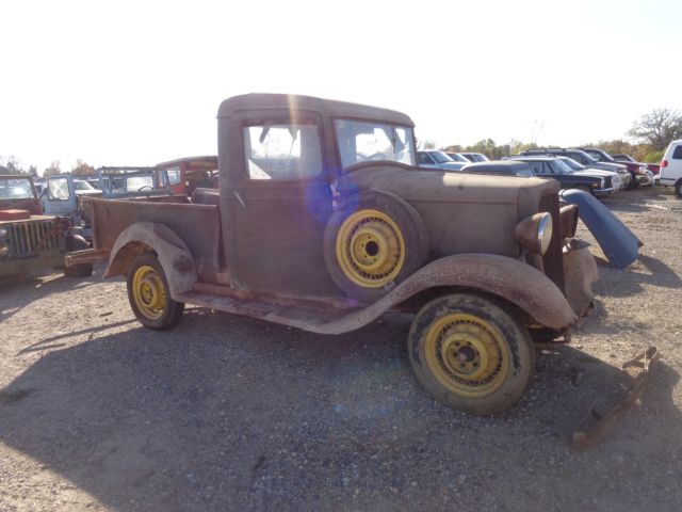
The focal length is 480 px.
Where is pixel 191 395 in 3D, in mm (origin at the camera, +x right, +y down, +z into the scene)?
(-1076, 1000, 3420)

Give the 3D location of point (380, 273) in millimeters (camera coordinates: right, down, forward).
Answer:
(283, 125, 3369)

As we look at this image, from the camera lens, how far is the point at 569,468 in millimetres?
2479

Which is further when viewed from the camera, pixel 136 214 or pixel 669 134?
pixel 669 134

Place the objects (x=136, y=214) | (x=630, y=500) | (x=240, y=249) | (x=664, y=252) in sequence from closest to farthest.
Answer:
(x=630, y=500) < (x=240, y=249) < (x=136, y=214) < (x=664, y=252)

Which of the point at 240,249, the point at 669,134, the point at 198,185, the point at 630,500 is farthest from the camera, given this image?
the point at 669,134

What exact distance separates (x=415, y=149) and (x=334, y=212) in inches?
58.7

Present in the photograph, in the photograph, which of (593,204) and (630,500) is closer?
(630,500)

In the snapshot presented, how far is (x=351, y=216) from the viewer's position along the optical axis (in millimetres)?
3361

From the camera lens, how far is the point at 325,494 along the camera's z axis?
7.83 ft

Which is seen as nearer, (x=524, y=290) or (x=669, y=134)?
(x=524, y=290)

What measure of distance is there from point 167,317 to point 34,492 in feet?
7.13

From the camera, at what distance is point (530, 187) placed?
315 cm

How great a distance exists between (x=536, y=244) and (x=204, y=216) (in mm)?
2796

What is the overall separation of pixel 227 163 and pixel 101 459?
91.0 inches

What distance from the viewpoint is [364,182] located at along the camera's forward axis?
355 cm

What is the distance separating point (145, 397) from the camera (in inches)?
135

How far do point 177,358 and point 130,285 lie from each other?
121 centimetres

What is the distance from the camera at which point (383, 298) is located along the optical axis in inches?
126

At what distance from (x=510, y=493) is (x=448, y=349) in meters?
0.91

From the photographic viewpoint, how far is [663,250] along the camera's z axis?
26.0 feet

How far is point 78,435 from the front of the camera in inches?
118

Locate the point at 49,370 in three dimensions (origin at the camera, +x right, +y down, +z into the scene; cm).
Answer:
(-243, 96, 397)
